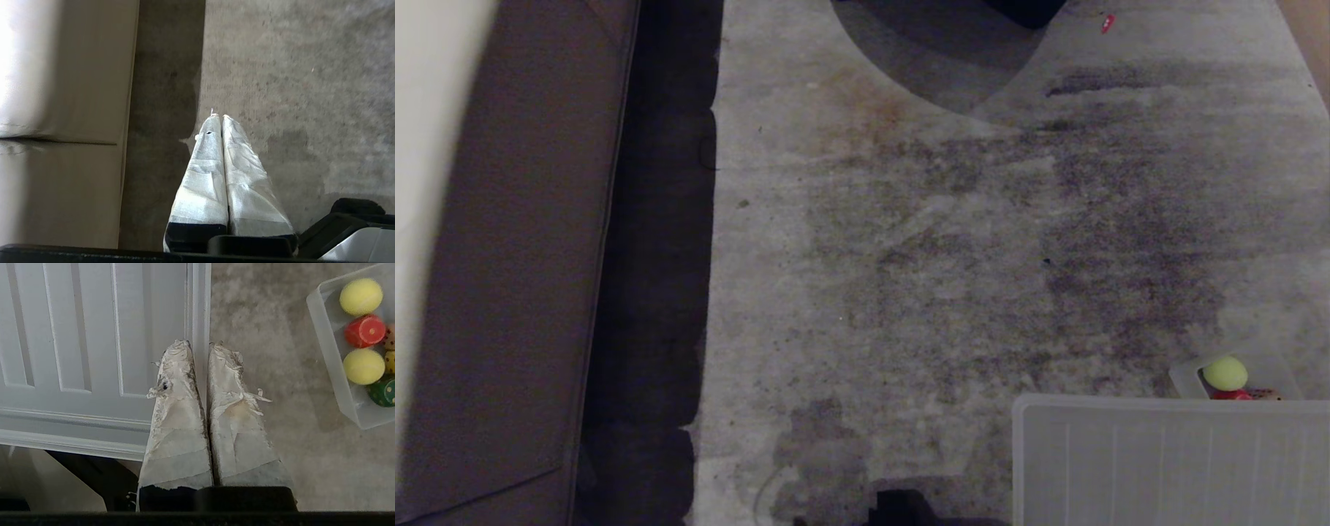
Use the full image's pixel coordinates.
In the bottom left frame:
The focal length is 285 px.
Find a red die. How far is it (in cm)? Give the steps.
Location: (366, 331)
Edges: (358, 318), (372, 346)
Size in the image = sqrt((372 - 358)**2 + (346 - 318)**2) = 31 px
Actual size ~ 5.5 cm
Depth = focal length * actual size / size in the image = 285 * 5.5 / 31 = 50.6 cm
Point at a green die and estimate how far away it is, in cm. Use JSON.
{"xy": [389, 390], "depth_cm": 50.1}
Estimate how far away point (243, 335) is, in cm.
56.2
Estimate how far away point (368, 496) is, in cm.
55.9
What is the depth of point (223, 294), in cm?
56.0
